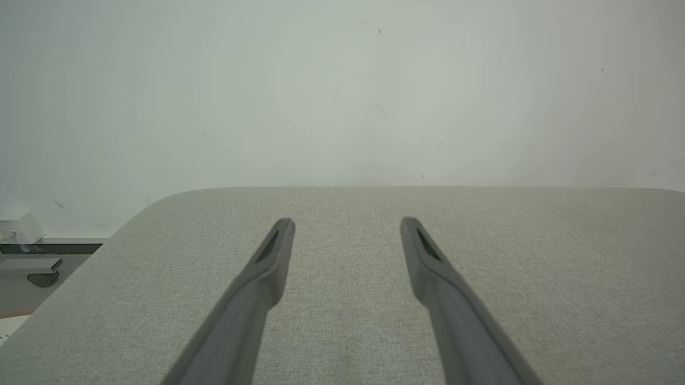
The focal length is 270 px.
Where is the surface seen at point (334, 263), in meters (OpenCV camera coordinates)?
(-0.009, 0.074, 0.272)

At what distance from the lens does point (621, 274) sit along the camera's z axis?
26.1cm

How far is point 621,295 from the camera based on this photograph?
0.777 feet

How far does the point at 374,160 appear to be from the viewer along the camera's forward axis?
713 mm

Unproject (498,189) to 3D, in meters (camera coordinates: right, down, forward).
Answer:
(0.264, -0.005, 0.450)

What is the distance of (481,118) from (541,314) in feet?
1.870

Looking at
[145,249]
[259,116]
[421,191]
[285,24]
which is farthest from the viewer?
[259,116]

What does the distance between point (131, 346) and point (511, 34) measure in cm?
82.2

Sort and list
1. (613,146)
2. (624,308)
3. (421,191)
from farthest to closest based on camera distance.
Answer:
(613,146) → (421,191) → (624,308)

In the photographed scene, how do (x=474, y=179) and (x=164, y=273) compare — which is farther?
(x=474, y=179)

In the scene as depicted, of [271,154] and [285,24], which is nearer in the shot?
[285,24]

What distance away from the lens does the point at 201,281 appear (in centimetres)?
25.7

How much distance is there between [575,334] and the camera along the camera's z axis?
0.669ft

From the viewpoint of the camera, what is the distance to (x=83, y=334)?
21.0 cm

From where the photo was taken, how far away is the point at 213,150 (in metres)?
0.679

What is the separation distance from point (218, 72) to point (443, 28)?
0.504 metres

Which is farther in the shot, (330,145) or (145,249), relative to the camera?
(330,145)

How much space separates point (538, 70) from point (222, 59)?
728 mm

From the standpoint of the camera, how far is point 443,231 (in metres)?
0.322

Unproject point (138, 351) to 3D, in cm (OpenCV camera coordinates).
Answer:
(-16.1, 12.5, 19.6)

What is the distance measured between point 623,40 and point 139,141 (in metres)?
1.197

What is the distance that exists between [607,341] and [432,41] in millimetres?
601

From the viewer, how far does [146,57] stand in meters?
0.582
